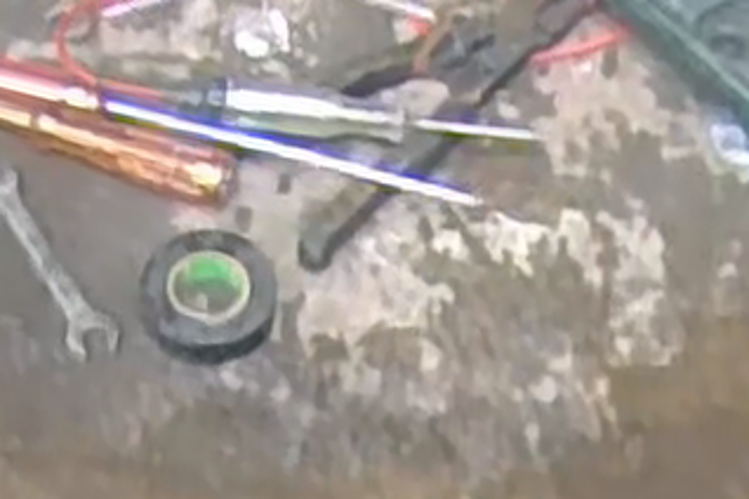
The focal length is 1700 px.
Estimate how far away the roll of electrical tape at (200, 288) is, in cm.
81.5
